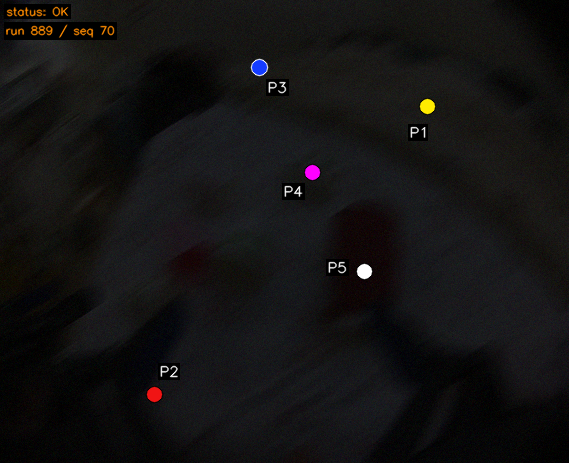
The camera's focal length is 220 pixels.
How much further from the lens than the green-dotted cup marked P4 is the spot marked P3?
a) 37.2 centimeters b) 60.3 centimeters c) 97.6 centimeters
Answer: b)
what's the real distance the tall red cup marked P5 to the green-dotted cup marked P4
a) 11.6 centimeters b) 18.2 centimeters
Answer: b)
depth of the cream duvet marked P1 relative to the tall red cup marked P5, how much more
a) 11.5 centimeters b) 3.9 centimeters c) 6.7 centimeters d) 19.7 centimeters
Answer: d)
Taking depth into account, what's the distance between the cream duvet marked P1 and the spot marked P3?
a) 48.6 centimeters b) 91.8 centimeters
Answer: b)
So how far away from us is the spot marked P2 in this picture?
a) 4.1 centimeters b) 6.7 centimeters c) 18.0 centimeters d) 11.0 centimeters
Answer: c)
